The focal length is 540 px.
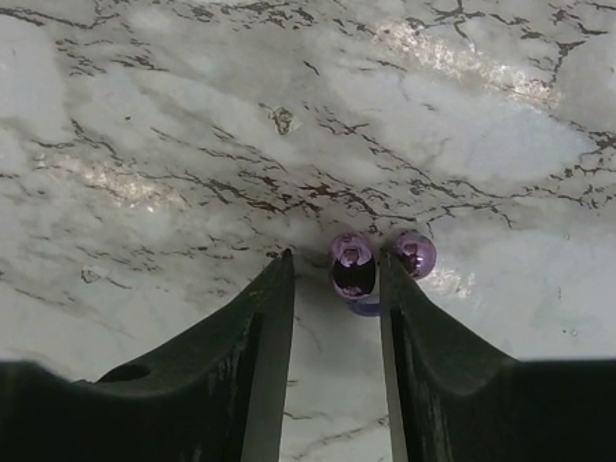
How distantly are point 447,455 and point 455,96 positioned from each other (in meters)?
0.11

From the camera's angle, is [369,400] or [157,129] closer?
[157,129]

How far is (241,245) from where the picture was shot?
0.509 feet

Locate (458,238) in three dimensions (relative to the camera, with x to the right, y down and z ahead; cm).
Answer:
(4.4, 0.2, 15.5)

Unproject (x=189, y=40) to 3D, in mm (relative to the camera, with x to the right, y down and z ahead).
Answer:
(-30, -48, 137)

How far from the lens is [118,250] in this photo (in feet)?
0.51

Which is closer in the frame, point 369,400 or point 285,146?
point 285,146

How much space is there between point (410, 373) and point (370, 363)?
0.10 meters

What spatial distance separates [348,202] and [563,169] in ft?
0.21

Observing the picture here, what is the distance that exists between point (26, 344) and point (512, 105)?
154 mm

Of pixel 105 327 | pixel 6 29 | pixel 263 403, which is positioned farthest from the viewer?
pixel 105 327

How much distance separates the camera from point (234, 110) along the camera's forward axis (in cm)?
14.3

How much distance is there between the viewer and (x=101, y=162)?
14.7 centimetres

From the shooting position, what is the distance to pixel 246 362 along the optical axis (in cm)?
8.7

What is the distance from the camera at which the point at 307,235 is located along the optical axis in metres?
0.15

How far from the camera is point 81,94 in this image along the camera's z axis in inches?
5.55

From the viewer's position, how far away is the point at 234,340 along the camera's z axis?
0.09m

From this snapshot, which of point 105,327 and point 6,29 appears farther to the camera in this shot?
point 105,327

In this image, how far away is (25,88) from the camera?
140mm

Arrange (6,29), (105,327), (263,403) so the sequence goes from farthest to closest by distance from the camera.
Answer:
(105,327)
(6,29)
(263,403)

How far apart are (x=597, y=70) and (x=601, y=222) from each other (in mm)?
45

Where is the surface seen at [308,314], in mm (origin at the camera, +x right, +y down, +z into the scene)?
(0, 25, 163)

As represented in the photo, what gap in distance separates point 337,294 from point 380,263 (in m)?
0.02
